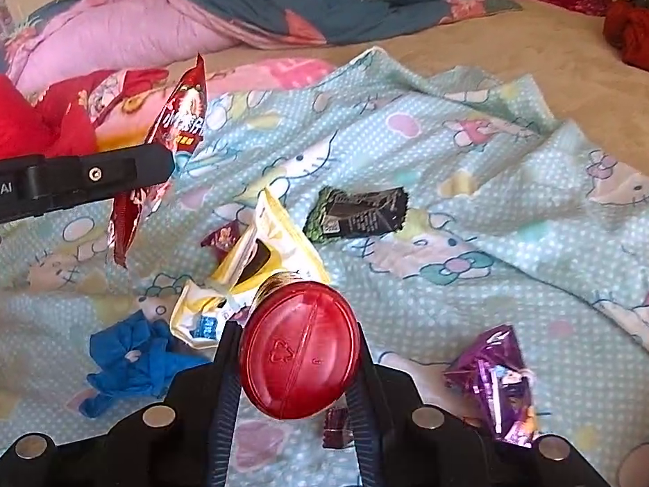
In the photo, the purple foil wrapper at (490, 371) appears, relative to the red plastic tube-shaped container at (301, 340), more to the right.
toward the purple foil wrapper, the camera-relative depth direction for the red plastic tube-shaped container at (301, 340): farther
